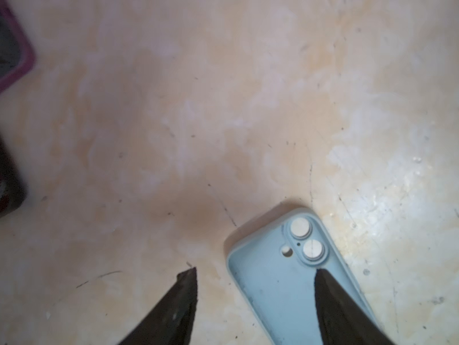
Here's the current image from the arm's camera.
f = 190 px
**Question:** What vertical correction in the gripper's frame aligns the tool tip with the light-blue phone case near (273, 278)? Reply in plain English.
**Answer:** The gripper should go 4.6 centimeters down.

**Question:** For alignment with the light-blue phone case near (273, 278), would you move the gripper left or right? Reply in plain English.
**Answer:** The light-blue phone case? right.

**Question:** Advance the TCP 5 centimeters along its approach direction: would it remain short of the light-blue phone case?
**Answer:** No.

